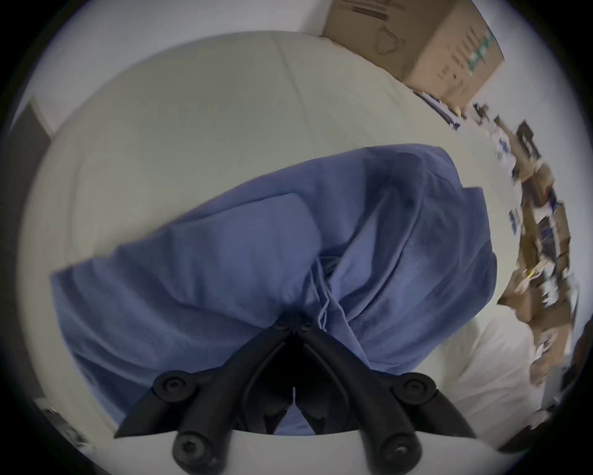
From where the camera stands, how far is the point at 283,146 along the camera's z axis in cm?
12.9

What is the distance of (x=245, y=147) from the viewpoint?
0.123 metres

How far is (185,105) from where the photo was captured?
0.130m

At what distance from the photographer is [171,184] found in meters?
0.106

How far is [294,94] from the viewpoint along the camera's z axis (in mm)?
155

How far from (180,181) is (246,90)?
0.440 feet

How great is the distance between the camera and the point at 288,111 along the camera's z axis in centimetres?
14.3

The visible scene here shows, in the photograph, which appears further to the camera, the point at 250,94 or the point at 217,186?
the point at 250,94

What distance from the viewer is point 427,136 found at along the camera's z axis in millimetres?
191

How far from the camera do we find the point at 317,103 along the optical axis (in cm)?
15.6

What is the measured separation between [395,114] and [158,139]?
0.296 metres

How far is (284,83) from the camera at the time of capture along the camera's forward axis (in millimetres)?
160

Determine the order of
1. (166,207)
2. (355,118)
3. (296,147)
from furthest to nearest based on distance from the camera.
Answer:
(355,118)
(296,147)
(166,207)

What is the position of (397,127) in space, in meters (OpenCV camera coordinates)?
(0.132, -0.145, 0.176)

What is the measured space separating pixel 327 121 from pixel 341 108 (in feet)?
0.137

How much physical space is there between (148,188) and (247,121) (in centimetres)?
10.2

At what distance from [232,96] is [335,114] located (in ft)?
0.373

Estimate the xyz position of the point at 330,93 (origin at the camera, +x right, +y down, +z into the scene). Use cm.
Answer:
(4.2, -18.0, 16.8)

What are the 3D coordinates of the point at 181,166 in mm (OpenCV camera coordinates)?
(-91, -56, 111)

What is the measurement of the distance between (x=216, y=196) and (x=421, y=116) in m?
0.358

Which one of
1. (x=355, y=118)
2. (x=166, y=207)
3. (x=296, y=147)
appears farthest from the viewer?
(x=355, y=118)

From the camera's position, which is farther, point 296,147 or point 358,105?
point 358,105

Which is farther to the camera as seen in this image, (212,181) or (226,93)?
(226,93)
